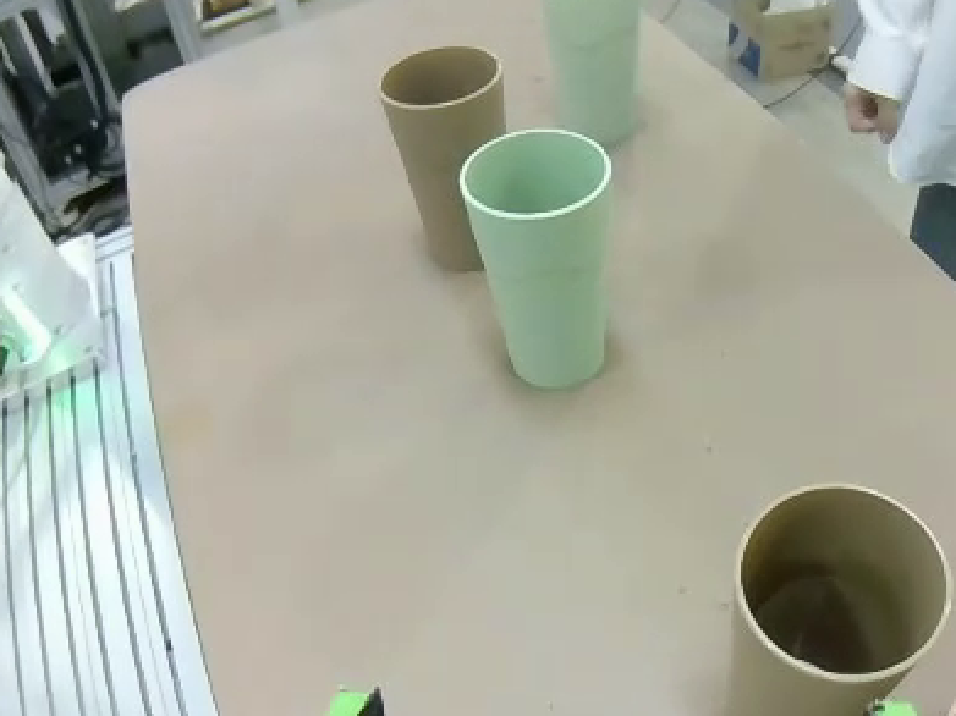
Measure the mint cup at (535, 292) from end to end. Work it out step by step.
Physical size ~ 17.2 cm
Opposite edges: (535, 130), (535, 384)
Size in the image = 384 - 130 = 254 px
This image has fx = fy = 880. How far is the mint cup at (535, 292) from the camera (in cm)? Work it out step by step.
Distance from the camera = focal length * physical size / size in the image = 880 * 17.2 / 254 = 59.6 cm
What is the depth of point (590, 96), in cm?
73.5
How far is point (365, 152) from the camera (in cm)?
79.6
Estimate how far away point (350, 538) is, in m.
0.55
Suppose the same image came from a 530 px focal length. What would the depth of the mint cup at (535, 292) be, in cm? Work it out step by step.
Distance from the camera = focal length * physical size / size in the image = 530 * 17.2 / 254 = 35.9 cm
